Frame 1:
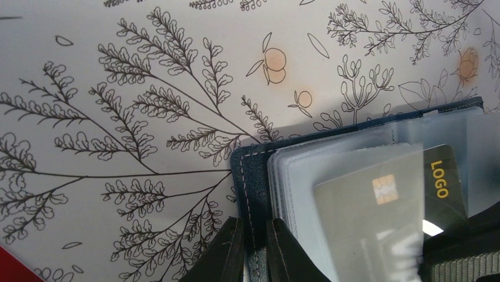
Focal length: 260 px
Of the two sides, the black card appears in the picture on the right.
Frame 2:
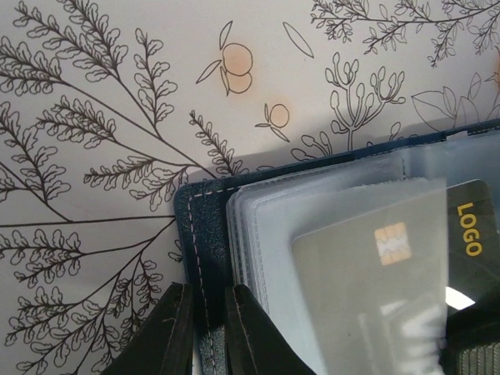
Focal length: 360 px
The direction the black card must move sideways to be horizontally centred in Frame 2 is left.
